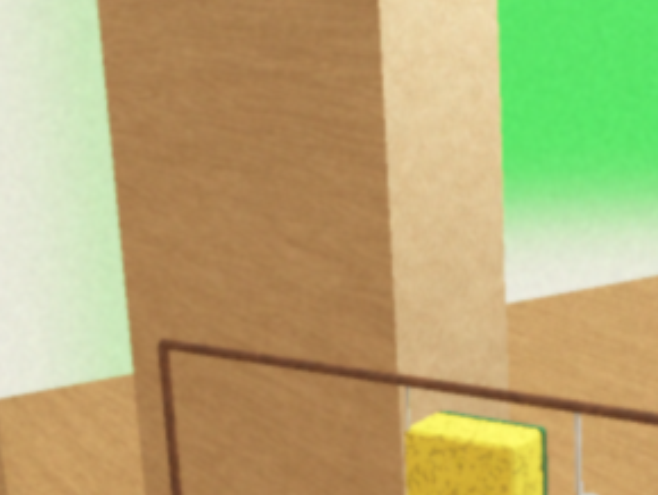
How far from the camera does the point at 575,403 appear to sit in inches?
30.55

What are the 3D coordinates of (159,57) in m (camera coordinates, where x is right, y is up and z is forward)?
(-0.213, 0.240, 1.947)

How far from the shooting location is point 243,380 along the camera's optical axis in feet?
6.084

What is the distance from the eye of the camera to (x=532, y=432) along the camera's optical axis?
2.728 feet

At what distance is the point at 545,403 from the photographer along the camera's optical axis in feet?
2.579

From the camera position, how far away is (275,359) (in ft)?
2.955

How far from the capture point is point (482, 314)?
1526mm

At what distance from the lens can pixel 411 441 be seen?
2.787ft

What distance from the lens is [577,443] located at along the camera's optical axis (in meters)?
0.781

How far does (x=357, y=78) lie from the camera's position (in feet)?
4.854
